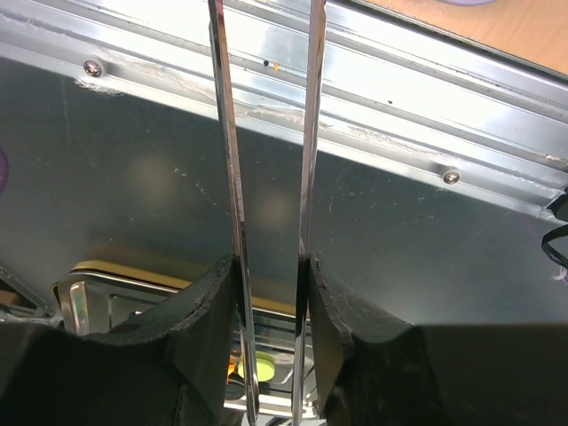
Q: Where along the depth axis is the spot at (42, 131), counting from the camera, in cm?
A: roughly 25.3 centimeters
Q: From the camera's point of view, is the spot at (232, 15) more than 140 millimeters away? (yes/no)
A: yes
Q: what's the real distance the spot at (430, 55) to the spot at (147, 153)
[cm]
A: roughly 19.7 centimeters
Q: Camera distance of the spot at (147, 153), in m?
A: roughly 0.257 meters
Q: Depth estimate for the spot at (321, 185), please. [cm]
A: roughly 26.1 centimeters
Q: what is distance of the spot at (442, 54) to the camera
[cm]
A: roughly 18.7 centimeters
